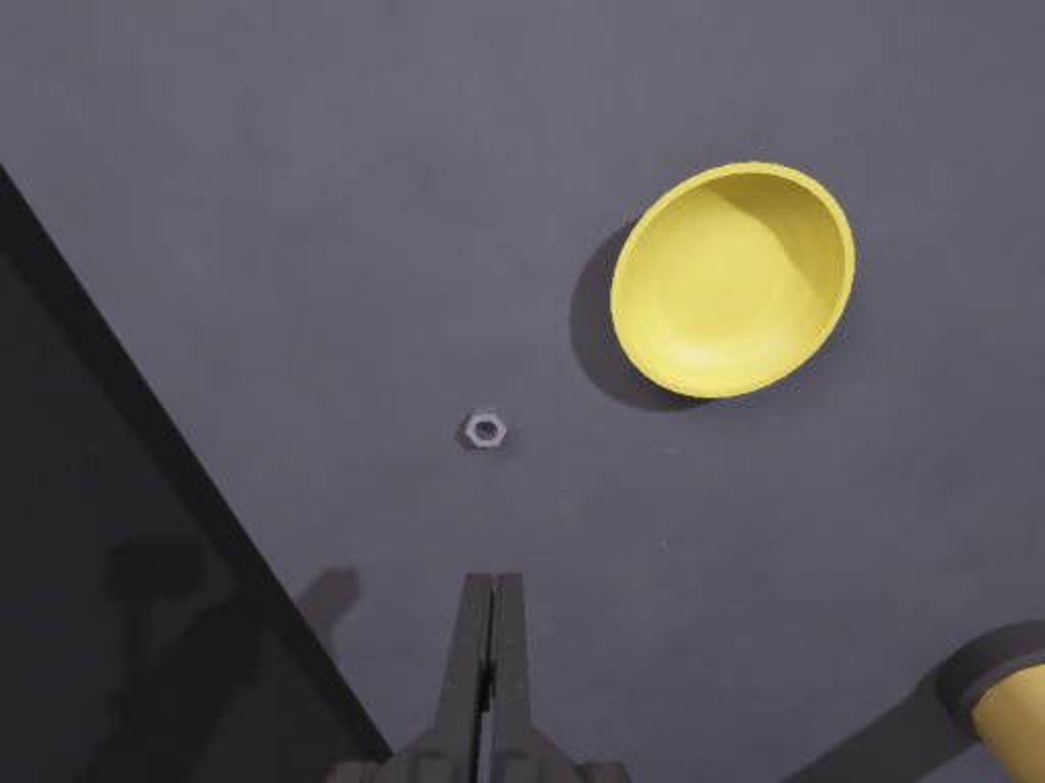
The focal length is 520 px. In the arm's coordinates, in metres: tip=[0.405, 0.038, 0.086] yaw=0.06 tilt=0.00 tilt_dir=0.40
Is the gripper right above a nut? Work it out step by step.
Nut: pixel (486, 435)
Spot straight below the gripper: (508, 407)
Gap right in the picture: about -0.010 m
Gap up in the picture: about -0.012 m
Picture right, in the arm's axes = (cos(yaw), sin(yaw)) = (cos(0.06), sin(0.06)) = (0.998, 0.060)
Picture up, in the arm's axes = (-sin(yaw), cos(yaw)) = (-0.060, 0.998)
Move = gap right * picture right + gap up * picture up = -0.010 * (0.998, 0.060) + (-0.012) * (-0.060, 0.998) = (-0.009, -0.013) m
Goal = tip + move = (0.405, 0.038) + (-0.009, -0.013) = (0.396, 0.025) m
Distance to move = sqrt((-0.009)^2 + (-0.013)^2) = 0.016 m
Lined up (within 0.02 m)? 0.016 < 0.02, so yes
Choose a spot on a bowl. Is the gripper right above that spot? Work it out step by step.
Bowl: pixel (733, 280)
Spot straight below the gripper: (508, 407)
Gap right in the picture: about 0.091 m
Gap up in the picture: about 0.058 m
Picture right, in the arm's axes = (cos(yaw), sin(yaw)) = (cos(0.06), sin(0.06)) = (0.998, 0.060)
Picture up, in the arm's axes = (-sin(yaw), cos(yaw)) = (-0.060, 0.998)
Move = gap right * picture right + gap up * picture up = 0.091 * (0.998, 0.060) + 0.058 * (-0.060, 0.998) = (0.087, 0.063) m
Goal = tip + move = (0.405, 0.038) + (0.087, 0.063) = (0.492, 0.101) m
Distance to move = sqrt(0.087^2 + 0.063^2) = 0.107 m
Lined up (within 0.02 m)? 0.107 >= 0.02, so no
